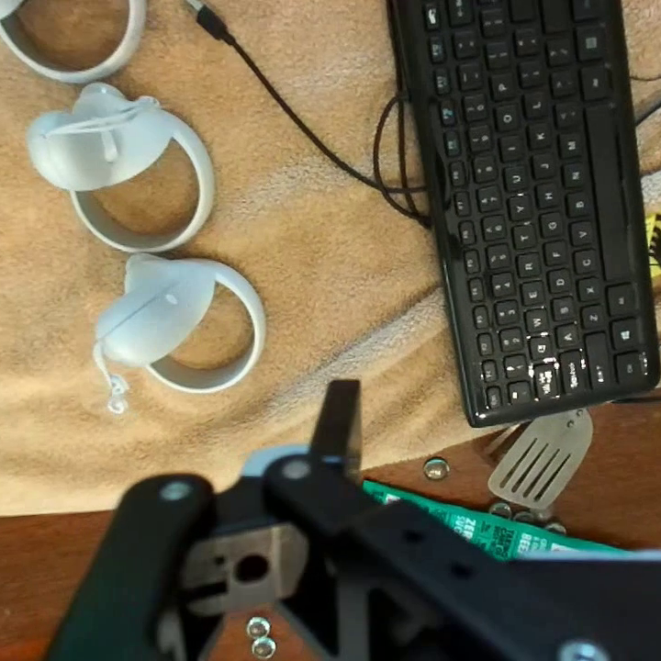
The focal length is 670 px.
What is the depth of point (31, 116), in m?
0.45
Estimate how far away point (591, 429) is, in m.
0.52
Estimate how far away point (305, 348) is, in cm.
49.1
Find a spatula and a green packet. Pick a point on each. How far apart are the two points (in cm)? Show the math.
Spatula: at (544, 460), depth ≈ 52.2 cm
Green packet: at (488, 528), depth ≈ 52.5 cm
Offset in the image plane ≈ 6.9 cm
Depth offset = 52.5 - 52.2 = 0.3 cm
Total distance = √(offset in the image plane² + depth offset²) = √(6.9² + 0.3²) = 6.9 cm
